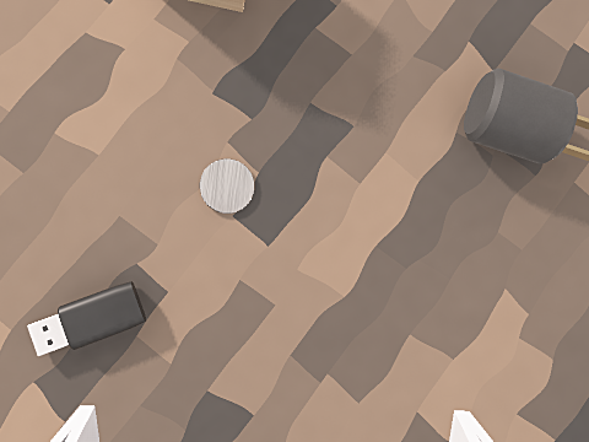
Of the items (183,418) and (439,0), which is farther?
(439,0)

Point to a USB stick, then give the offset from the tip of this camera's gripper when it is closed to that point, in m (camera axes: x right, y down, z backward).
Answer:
(88, 319), offset (-0.070, -0.008, -0.086)

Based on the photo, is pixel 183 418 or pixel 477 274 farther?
pixel 477 274

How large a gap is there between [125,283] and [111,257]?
13 mm

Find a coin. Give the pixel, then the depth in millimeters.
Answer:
(227, 186), 220 millimeters

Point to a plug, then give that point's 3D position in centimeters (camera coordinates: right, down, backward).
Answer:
(525, 118), at (8.6, -3.8, -21.4)

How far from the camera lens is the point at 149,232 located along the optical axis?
21.6cm

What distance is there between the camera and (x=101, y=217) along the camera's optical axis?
0.214 metres

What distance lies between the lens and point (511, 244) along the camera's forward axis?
0.237m

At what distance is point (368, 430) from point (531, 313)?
83mm

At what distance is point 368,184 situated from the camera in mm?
231

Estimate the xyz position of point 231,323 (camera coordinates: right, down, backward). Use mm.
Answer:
(-25, 40, -218)

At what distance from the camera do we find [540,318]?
0.237m

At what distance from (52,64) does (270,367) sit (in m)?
0.145

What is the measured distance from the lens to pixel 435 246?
0.233 m

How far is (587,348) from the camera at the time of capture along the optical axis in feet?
0.783

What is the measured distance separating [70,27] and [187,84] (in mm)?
50

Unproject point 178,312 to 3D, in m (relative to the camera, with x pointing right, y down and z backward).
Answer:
(-0.045, 0.035, -0.216)

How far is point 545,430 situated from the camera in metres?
0.233
